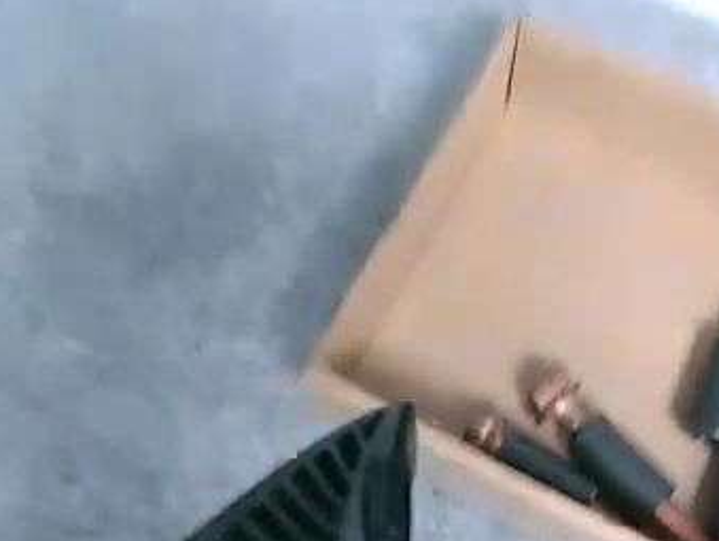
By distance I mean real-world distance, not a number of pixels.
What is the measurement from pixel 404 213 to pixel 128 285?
112mm

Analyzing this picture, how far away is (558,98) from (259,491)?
28.0 centimetres

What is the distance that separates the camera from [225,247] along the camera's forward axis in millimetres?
365

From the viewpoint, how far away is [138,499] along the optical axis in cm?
32.9

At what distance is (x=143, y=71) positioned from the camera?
1.308 feet

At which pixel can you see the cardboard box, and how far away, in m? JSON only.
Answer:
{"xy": [565, 225], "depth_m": 0.355}

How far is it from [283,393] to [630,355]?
0.405 feet

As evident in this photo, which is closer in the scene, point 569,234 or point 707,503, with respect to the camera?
point 707,503

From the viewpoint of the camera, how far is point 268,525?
0.103 meters

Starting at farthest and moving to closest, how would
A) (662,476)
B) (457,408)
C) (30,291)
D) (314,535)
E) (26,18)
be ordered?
(26,18) > (30,291) > (457,408) > (662,476) > (314,535)

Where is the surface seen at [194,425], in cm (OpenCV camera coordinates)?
(-5.5, 5.3, 33.8)

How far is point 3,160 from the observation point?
38.7 centimetres

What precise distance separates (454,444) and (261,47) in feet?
0.656

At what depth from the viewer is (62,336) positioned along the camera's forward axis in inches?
14.00

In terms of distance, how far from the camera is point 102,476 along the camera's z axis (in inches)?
13.13

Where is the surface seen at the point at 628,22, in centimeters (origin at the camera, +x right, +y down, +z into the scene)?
(11.3, -10.5, 39.2)

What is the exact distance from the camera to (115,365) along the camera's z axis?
0.349m

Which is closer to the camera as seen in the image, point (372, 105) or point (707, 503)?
point (707, 503)
